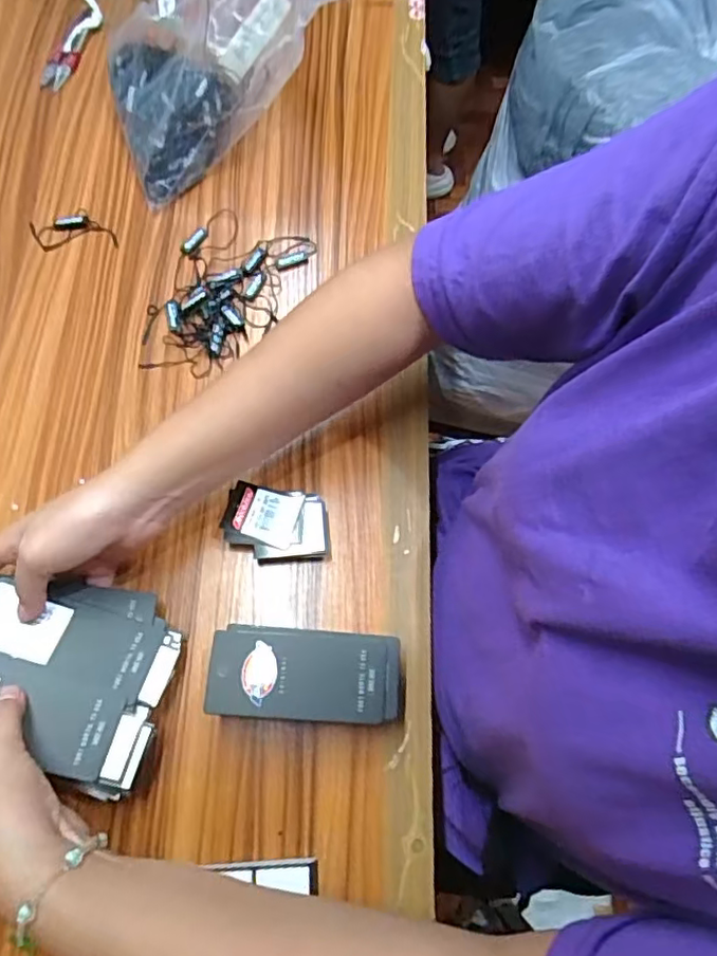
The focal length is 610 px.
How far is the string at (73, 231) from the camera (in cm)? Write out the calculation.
Endpoints: (31, 235), (113, 230)
Real span ≈ 7.0 cm
Apparent span = √((113 - 31)² + (235 - 230)²) = 82 px
Depth = focal length × real span / apparent span = 610 × 7.0 / 82 = 52.1 cm
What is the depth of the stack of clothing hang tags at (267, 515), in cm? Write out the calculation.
Endpoints: (221, 523), (328, 523)
Real span ≈ 7.7 cm
Apparent span = 328 - 221 = 107 px
Depth = focal length × real span / apparent span = 610 × 7.7 / 107 = 43.9 cm
